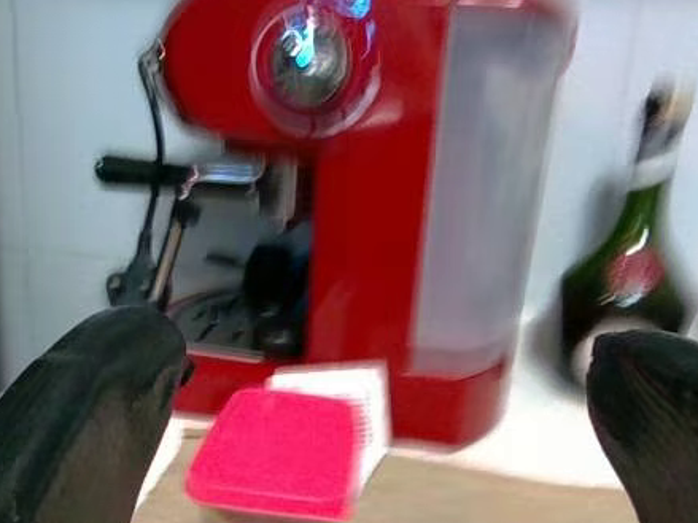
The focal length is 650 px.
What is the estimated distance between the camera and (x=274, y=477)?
0.24 metres

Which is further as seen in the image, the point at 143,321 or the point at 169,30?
the point at 169,30

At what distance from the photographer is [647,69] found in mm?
547

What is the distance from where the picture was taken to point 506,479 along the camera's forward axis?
379 mm

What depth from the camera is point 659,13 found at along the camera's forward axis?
53.9cm

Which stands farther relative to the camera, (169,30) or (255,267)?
(255,267)

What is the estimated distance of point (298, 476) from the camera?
0.24 meters

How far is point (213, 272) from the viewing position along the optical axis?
620 mm

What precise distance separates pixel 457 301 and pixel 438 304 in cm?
1.2

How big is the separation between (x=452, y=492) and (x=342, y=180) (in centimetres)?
19.0

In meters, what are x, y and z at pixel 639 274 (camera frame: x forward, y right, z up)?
(0.477, 0.214, -0.010)

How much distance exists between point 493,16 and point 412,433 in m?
0.25

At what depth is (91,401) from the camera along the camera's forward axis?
0.07 metres

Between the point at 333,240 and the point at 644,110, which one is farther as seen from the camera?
the point at 644,110

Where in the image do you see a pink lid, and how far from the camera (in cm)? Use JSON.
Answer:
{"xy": [277, 452], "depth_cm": 25.6}

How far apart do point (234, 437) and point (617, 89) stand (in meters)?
0.45

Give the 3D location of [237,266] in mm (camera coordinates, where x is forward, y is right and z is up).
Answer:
(608, -105, -5)

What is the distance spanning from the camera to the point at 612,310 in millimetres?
482
